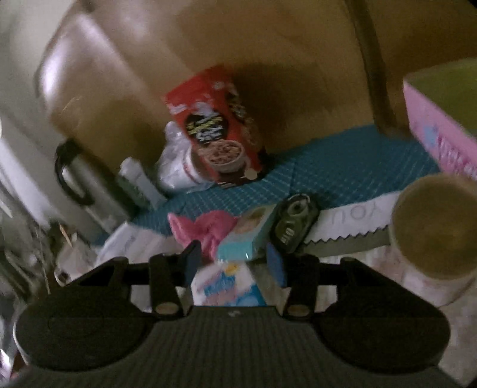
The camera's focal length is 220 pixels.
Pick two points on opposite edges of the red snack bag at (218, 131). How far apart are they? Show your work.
Real size ≈ 10.6 cm
Edges: (194, 147), (247, 114)
Size in the image = √((247 − 194)² + (147 − 114)²) = 62 px
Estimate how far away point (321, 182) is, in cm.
25.5
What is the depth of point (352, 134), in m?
0.30
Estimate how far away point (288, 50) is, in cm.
31.6
